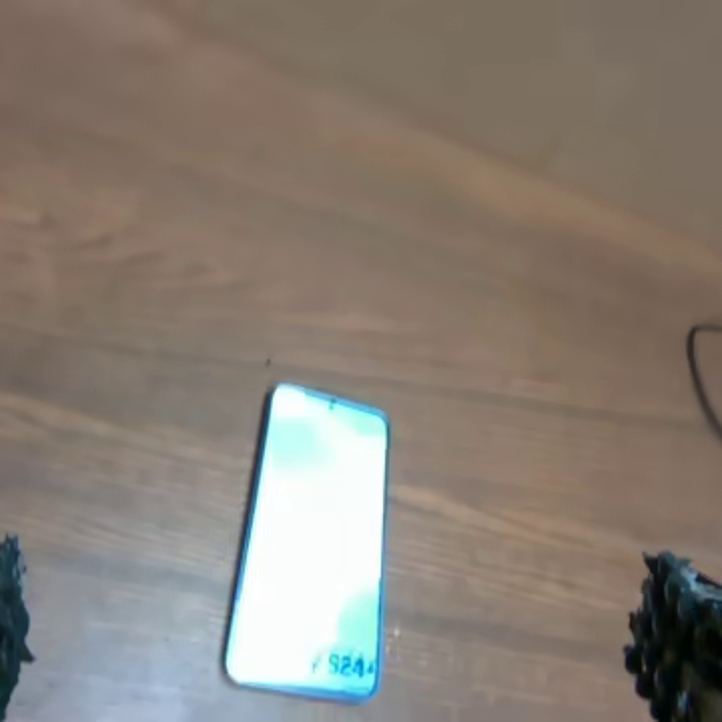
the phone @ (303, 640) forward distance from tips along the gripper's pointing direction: 14.8 centimetres
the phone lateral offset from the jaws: left: 1.6 centimetres
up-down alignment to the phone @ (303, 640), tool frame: down: 18.2 centimetres
